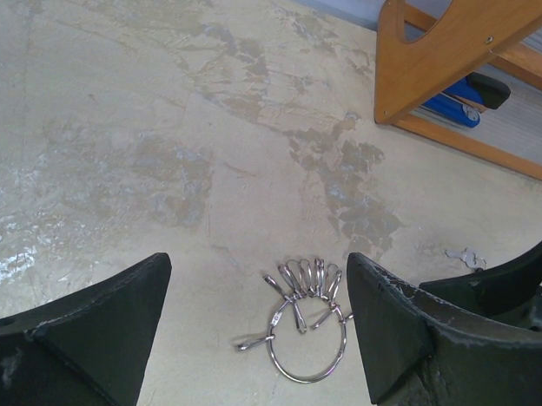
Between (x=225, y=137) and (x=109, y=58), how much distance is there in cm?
12.9

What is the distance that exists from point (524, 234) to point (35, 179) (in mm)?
594

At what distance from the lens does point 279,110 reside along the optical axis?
1.221 ft

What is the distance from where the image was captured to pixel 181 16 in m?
0.356

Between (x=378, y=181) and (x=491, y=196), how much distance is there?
0.640 ft

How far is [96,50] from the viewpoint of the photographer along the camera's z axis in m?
0.315

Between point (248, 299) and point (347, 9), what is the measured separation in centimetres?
40.6

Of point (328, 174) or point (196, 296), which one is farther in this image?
point (328, 174)

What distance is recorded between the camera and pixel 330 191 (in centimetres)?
37.2

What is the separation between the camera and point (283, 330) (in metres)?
0.317

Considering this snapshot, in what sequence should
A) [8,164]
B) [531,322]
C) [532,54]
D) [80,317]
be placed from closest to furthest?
[80,317]
[531,322]
[8,164]
[532,54]

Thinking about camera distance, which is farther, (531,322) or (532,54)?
(532,54)

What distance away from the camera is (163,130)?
32.1cm

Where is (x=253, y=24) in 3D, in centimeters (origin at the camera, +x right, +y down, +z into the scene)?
(-2.0, -20.5, 38.7)

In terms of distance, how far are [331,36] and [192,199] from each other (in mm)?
281

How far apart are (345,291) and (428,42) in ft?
0.905

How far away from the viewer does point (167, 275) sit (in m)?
0.144

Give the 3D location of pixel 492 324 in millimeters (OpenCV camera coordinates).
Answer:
(52, 29, 78)

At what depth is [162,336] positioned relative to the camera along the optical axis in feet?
0.918

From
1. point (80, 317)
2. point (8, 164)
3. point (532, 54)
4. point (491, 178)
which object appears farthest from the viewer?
point (491, 178)

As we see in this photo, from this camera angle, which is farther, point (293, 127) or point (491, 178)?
point (491, 178)

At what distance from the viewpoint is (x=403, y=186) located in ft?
1.353

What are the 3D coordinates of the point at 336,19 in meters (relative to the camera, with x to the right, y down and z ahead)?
(0.086, -0.240, 0.438)
